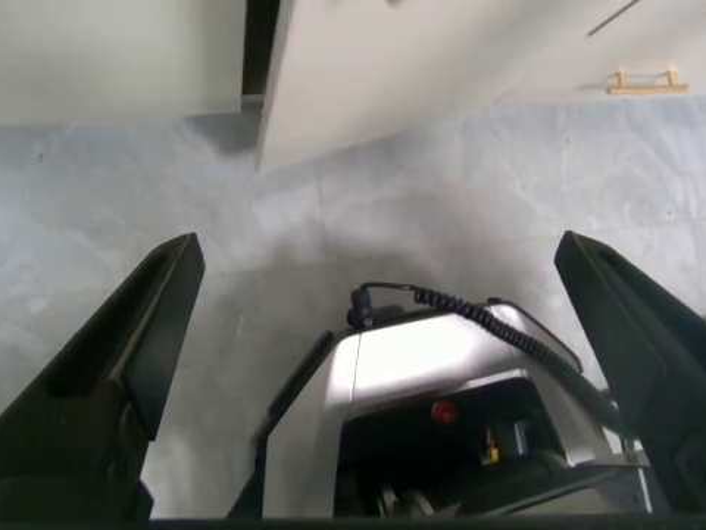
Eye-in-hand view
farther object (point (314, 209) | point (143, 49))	Point (314, 209).
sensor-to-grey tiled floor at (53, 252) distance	68.0 centimetres.
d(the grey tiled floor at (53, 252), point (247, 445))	40.7 centimetres.
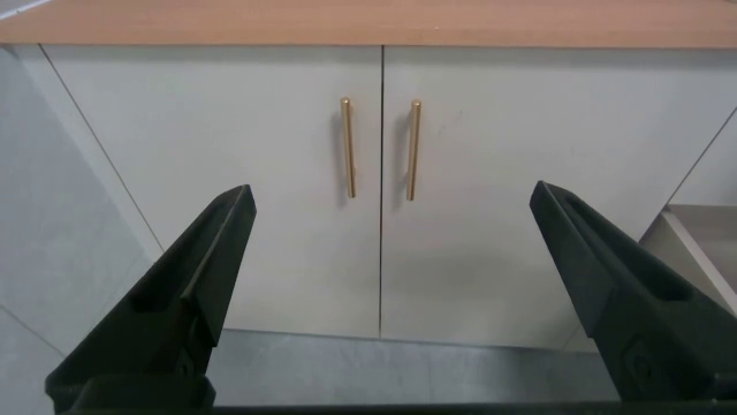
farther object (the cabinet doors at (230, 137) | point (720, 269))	Point (720, 269).
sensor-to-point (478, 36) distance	32.4 centimetres.
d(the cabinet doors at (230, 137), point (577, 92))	36.3 centimetres.
